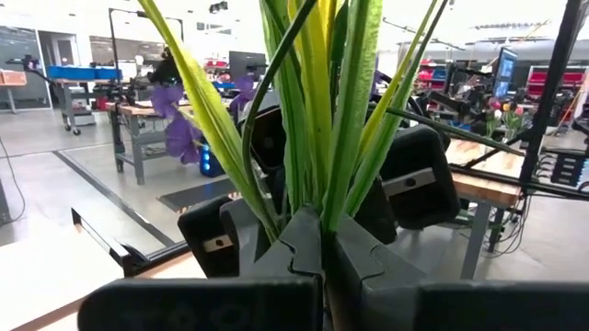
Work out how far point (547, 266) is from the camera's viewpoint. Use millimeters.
2064 mm
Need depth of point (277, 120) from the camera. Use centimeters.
20.4 cm
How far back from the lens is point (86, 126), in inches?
200.5 in
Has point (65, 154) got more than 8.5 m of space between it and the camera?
no
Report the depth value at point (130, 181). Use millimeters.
3212 mm
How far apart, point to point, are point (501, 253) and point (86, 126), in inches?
238.8 in
